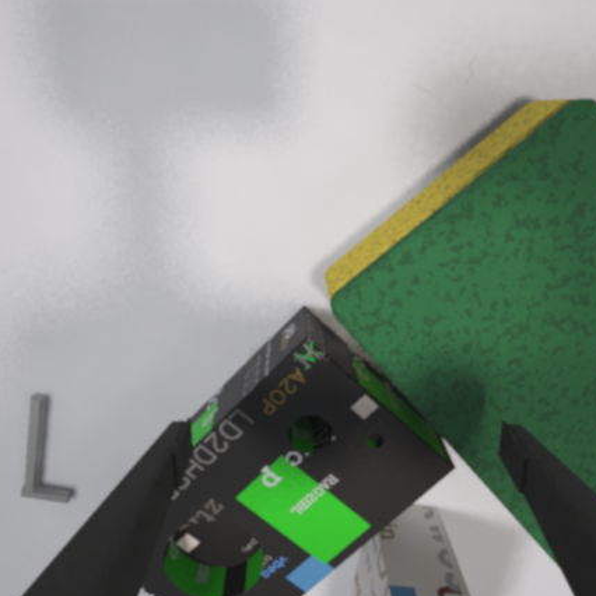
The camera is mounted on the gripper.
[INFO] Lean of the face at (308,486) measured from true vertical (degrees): 90°
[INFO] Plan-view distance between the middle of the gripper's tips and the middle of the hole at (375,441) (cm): 1.8 centimetres
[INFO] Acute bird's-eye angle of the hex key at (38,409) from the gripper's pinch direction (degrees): 78°
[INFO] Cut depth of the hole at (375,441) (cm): 0.4 centimetres
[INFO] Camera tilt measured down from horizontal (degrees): 72°
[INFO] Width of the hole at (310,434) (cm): 1.2 centimetres
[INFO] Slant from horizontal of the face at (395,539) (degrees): 90°
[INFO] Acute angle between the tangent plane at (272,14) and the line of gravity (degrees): 90°
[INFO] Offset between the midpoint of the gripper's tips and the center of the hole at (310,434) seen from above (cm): 1.4 centimetres
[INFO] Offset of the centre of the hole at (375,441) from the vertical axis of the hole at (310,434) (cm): 1.7 centimetres
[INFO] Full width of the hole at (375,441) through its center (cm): 0.5 centimetres
